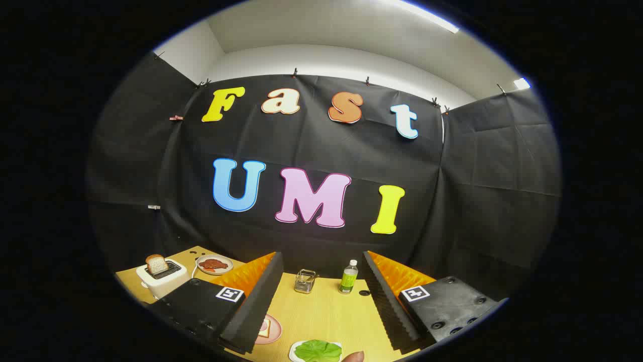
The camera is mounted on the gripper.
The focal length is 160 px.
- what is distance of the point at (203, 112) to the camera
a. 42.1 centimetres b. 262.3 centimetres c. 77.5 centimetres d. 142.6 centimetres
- c.
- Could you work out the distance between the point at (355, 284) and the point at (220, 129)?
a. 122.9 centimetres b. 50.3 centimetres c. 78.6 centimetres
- a.
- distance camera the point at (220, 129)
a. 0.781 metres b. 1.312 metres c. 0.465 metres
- a.
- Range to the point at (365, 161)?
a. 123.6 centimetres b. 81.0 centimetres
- b.
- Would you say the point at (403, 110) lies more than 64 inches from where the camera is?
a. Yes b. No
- b.
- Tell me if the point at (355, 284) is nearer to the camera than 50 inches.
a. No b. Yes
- b.
